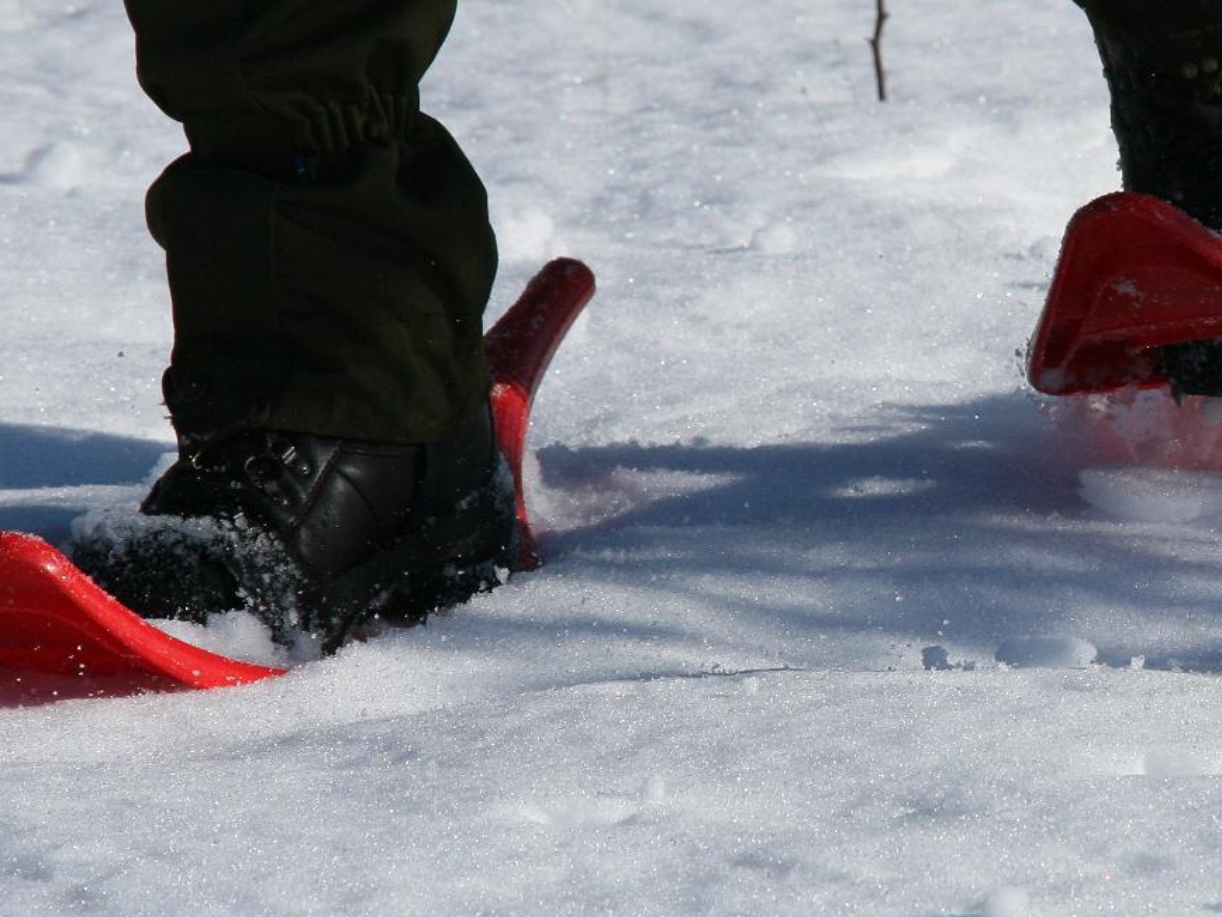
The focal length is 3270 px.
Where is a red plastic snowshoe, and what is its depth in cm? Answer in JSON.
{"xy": [123, 650], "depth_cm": 188.4}
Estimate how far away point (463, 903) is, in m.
1.57
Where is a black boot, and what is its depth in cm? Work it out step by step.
Position in the image: (310, 533)
Edge pixels: (72, 555), (510, 512)
Size in pixels = √((510 − 72)² + (555 − 512)²) = 440 px
Actual size ≈ 27.5 cm
Distance = focal length × actual size / size in pixels = 3270 × 27.5 / 440 = 204.4 cm
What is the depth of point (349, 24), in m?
1.99
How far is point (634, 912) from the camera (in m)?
1.56
